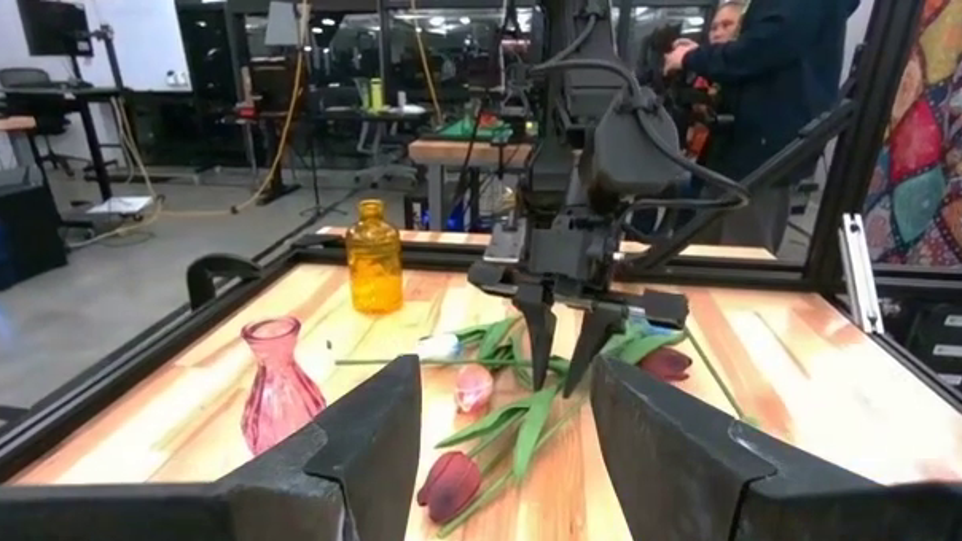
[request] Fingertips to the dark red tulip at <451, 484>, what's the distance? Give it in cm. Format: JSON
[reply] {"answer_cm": 24.4}
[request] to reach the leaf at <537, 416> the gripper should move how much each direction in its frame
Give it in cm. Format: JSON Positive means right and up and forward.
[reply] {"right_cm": 5.0, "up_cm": -17.2, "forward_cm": 24.7}
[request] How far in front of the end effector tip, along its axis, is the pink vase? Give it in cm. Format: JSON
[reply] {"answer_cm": 20.4}
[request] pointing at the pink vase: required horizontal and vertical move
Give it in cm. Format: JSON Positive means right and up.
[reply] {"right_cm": -12.8, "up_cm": -13.4}
